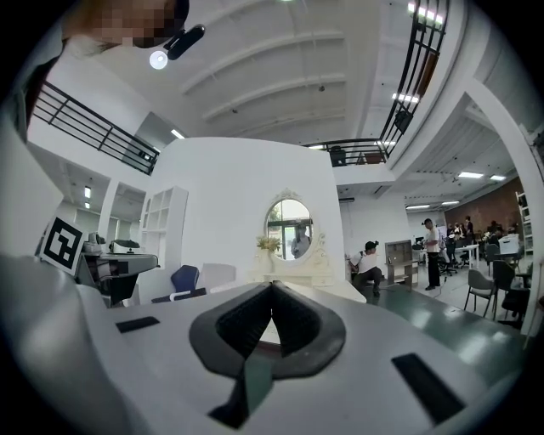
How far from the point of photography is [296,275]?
0.914 meters

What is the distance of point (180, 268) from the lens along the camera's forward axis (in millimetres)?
1371

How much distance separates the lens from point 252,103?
308.0 centimetres

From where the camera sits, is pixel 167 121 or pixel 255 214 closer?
pixel 255 214

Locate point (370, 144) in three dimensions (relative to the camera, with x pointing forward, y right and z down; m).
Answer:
(2.275, 2.274, -1.755)

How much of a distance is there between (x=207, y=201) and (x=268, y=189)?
2.617 feet

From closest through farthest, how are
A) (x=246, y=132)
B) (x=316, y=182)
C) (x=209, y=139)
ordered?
(x=316, y=182), (x=209, y=139), (x=246, y=132)

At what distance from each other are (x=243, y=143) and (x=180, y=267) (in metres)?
1.826

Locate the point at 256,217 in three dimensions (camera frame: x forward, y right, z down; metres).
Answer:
(1.212, -0.143, -0.036)

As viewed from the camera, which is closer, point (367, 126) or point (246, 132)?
point (367, 126)

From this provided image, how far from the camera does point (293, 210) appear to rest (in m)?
1.117

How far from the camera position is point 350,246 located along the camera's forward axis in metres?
2.825

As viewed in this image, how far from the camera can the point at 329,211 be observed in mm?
1012

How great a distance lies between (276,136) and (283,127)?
479 mm

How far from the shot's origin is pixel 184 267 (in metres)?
1.383

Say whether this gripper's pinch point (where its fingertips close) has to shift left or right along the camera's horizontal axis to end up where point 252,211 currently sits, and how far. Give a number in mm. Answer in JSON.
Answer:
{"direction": "left", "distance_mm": 173}

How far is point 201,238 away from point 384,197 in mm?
4173

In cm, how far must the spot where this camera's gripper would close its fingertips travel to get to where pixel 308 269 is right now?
92.9

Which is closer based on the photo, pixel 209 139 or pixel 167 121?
pixel 209 139

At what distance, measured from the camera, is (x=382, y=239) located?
2614 mm

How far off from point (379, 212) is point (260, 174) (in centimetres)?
326.2

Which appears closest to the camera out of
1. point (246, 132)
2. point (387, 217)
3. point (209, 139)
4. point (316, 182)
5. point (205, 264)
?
point (316, 182)

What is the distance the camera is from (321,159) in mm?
1130

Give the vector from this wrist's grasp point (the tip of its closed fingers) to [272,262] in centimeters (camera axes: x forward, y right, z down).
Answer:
(93.0, 1.6, 28.9)

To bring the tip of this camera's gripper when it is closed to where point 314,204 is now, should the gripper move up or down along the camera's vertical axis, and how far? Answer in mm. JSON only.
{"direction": "up", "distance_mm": 195}

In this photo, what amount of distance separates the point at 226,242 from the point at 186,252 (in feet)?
2.178

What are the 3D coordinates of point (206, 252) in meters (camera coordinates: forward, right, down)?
(1.338, -0.723, 0.358)
